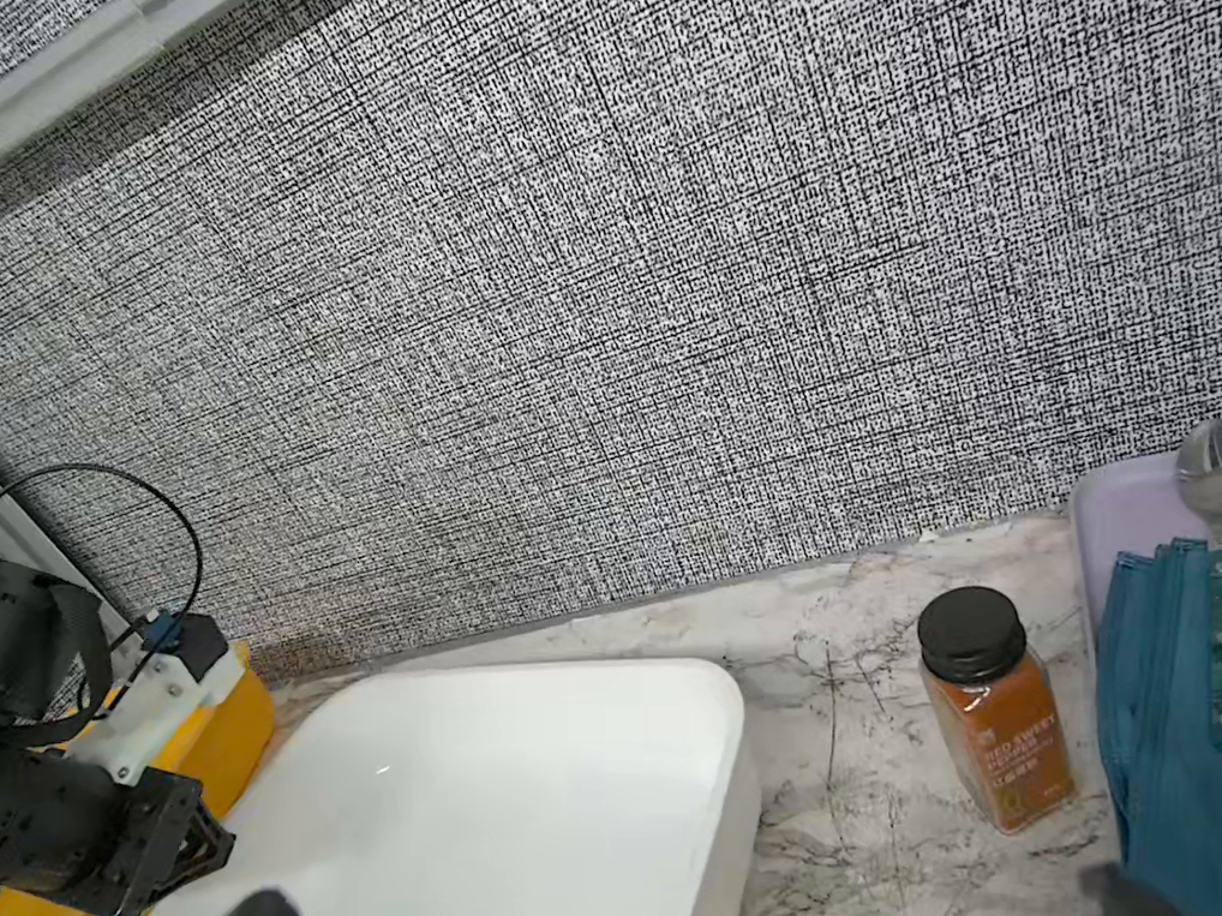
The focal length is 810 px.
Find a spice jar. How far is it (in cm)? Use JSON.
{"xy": [988, 687], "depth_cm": 34.0}
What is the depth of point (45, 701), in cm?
36.8
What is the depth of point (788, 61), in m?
0.476
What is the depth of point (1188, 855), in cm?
30.9
